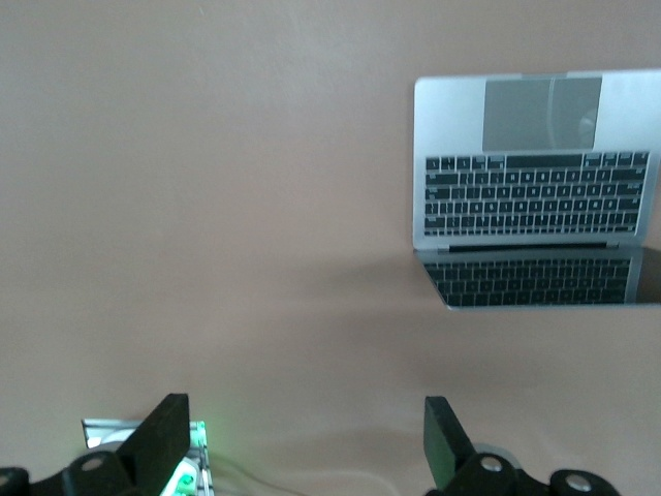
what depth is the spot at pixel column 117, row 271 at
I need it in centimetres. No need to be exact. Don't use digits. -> Fifty-six centimetres
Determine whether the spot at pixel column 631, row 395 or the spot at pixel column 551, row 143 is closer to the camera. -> The spot at pixel column 551, row 143
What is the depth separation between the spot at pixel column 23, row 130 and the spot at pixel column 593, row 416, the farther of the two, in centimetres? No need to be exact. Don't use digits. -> Eight centimetres
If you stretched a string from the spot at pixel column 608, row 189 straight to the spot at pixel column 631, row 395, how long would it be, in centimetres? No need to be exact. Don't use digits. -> Thirty-one centimetres
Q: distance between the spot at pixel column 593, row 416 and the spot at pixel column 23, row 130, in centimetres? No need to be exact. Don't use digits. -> Eighty-nine centimetres
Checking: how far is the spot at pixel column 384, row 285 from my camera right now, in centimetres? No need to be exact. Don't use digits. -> Fifty-five centimetres
